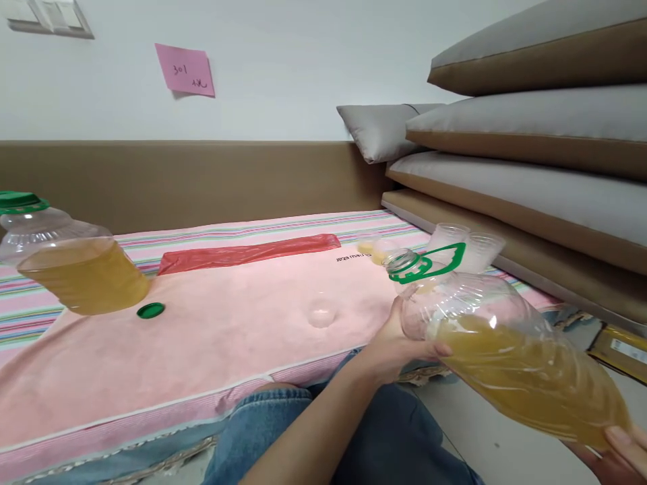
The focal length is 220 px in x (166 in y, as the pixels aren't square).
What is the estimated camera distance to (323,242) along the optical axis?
0.646 metres

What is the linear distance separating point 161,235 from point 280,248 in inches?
18.35

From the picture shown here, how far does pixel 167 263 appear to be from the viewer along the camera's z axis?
55.1cm

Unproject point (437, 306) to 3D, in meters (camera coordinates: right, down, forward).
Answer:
(0.109, 0.080, 0.206)

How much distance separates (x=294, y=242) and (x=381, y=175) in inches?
24.20

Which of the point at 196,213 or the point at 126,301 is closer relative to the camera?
the point at 126,301

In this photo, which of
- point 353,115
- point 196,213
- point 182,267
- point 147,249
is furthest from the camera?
point 196,213

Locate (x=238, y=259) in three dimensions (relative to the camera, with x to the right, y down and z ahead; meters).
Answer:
(-0.235, 0.063, 0.589)

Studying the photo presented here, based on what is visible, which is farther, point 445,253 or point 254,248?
point 254,248

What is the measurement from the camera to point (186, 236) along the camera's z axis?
0.739m

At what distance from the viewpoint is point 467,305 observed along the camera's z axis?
0.658 feet

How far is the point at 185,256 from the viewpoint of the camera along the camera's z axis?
57.6cm

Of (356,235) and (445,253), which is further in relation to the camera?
(356,235)

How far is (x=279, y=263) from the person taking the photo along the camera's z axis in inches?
22.84

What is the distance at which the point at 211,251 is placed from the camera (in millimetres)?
606

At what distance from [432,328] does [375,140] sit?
0.763m

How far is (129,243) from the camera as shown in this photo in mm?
698

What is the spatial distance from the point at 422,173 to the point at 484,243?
0.369 meters

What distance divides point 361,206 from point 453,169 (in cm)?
39.3

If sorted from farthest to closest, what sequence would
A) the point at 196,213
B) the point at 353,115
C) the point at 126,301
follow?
1. the point at 196,213
2. the point at 353,115
3. the point at 126,301

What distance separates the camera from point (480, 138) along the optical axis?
50.2cm

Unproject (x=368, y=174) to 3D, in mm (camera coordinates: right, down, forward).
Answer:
(186, -376, 907)

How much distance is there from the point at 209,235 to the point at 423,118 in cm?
80.4
